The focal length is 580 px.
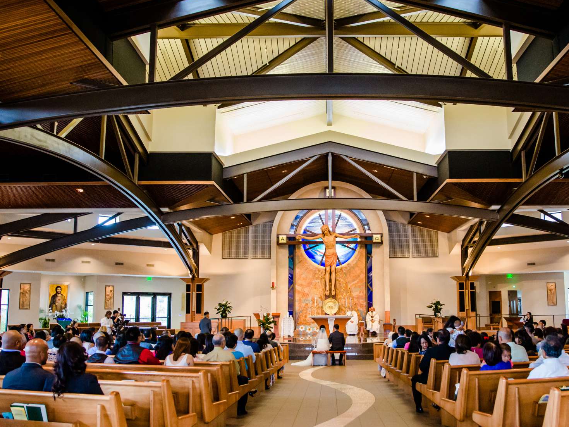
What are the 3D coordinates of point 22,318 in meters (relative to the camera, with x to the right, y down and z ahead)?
(-8.46, 3.41, 19.44)

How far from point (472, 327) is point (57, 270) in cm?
1349

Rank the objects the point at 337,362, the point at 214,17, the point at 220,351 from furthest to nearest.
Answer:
the point at 337,362, the point at 214,17, the point at 220,351

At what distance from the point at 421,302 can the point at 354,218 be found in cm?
405

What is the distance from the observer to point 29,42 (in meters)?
5.72

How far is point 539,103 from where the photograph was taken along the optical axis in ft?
19.7

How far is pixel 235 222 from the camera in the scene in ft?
69.6

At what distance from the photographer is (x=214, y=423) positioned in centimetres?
664

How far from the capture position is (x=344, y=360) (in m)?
14.7

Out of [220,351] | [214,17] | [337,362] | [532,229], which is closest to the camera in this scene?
[220,351]

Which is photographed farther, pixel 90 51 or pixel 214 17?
pixel 214 17

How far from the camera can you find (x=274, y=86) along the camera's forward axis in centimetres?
621

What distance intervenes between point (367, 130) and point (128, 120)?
661 centimetres

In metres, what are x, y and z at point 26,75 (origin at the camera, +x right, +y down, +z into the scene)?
(-2.72, -1.46, 6.38)

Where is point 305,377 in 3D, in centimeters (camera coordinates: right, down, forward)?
(44, 340, 1194)

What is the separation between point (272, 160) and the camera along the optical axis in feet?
47.7

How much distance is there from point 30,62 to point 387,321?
16952 mm

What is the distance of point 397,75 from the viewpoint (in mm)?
6130

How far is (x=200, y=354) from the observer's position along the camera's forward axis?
7604 mm

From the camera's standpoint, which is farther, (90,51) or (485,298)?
(485,298)

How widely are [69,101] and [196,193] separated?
784cm

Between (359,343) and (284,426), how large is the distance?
1084 cm

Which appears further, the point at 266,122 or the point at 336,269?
the point at 336,269
